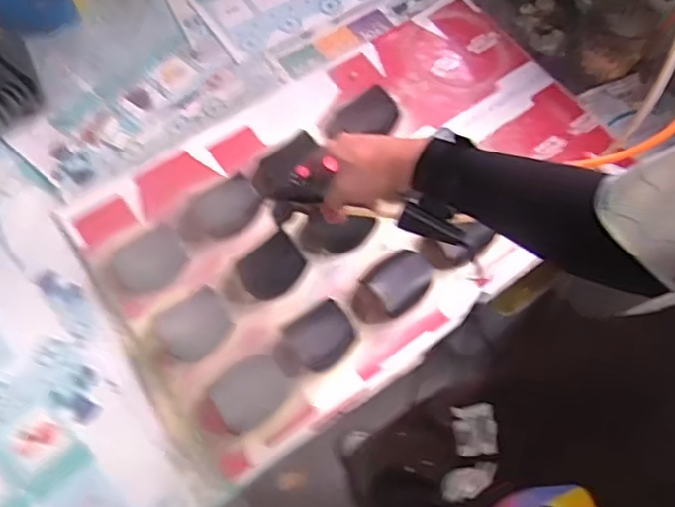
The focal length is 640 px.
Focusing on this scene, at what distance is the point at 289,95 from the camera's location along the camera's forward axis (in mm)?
1087

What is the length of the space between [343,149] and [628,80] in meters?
0.703

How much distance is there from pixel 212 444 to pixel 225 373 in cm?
8.9

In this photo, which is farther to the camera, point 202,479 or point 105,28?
point 105,28

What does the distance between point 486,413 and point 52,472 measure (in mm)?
606

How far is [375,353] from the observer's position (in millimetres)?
889

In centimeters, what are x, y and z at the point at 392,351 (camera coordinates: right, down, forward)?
(7.7, 13.6, 89.9)

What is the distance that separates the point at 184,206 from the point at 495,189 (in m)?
0.476

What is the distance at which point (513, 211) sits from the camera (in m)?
0.613

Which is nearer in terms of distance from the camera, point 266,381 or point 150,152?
point 266,381

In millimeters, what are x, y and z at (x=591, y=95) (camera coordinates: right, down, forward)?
(446, -277, 1130)

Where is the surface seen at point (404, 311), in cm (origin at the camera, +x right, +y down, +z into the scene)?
(9.6, 8.3, 92.1)

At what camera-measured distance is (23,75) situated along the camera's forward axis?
100.3cm

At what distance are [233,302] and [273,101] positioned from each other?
0.374m

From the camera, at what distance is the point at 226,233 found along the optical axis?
0.935 metres

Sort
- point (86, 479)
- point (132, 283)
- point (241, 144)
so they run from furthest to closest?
point (241, 144), point (132, 283), point (86, 479)

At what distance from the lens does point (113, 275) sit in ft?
2.976

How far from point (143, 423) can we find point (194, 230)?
0.273m

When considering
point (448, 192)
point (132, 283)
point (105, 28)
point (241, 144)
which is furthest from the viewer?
point (105, 28)

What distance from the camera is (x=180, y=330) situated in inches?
33.69

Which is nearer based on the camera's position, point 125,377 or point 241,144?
point 125,377

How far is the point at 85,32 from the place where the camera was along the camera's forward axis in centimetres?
111.9

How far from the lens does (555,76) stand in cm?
114.6
